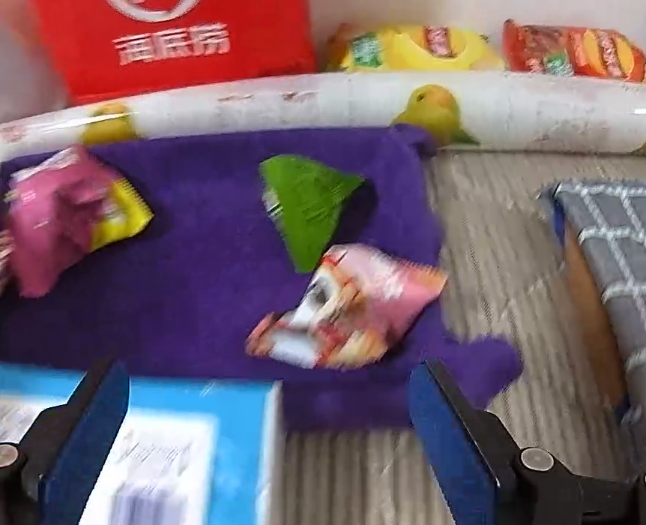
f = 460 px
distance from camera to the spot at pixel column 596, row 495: 2.7 inches
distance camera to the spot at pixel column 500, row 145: 13.9 inches
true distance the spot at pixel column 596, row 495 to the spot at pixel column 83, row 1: 16.1 inches
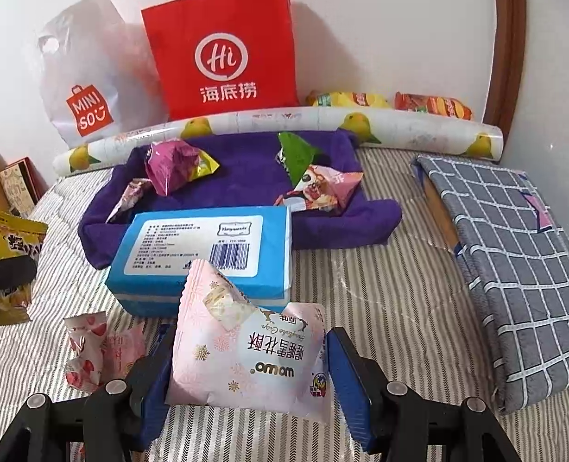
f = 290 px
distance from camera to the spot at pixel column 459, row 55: 17.5 inches
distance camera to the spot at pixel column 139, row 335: 7.6 inches
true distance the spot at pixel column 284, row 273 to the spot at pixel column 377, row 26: 20.8 inches
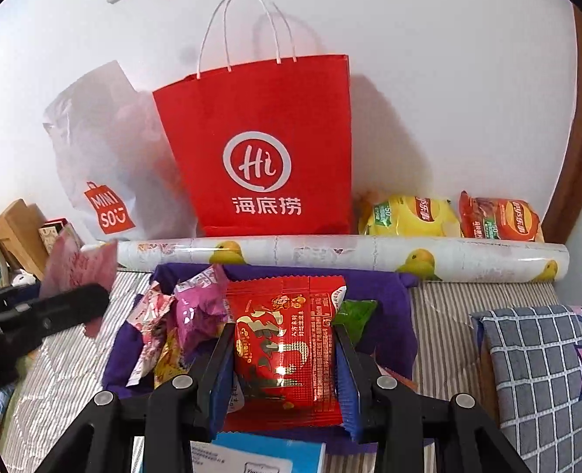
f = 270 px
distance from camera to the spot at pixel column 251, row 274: 13.7 inches
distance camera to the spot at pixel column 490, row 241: 11.7 inches
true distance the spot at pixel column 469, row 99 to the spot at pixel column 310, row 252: 13.8 inches
